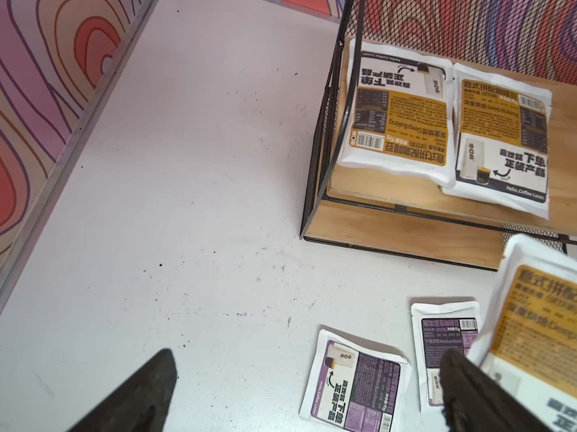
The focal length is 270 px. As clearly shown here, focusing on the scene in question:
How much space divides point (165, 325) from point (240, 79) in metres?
0.35

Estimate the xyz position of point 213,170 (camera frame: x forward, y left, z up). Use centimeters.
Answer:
(39.2, 10.4, 6.1)

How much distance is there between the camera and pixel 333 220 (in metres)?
0.37

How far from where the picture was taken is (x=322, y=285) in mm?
359

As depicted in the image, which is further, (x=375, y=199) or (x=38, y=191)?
(x=38, y=191)

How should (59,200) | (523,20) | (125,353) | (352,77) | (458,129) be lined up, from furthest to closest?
(523,20) → (59,200) → (125,353) → (458,129) → (352,77)

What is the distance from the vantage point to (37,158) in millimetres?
390

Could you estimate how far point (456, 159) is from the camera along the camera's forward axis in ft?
0.69

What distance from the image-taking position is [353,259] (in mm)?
369

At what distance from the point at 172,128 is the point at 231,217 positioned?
15.5 centimetres

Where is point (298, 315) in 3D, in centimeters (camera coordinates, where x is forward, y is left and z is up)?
(34.9, -1.4, -11.9)

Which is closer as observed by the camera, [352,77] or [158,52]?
[352,77]

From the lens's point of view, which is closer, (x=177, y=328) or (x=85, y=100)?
(x=177, y=328)

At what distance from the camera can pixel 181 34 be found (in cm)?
44.8

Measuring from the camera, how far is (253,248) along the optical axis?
367mm

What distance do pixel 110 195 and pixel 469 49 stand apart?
2.082ft

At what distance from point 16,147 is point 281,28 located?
1.336 ft

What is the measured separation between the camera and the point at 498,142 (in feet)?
0.71

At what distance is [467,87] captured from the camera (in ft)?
0.75

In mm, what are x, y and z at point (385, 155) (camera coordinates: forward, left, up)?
(210, -78, 45)

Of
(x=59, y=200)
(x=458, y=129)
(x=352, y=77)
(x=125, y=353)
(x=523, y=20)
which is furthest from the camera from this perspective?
(x=523, y=20)

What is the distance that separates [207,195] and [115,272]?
0.14 meters

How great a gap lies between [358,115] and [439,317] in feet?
0.92
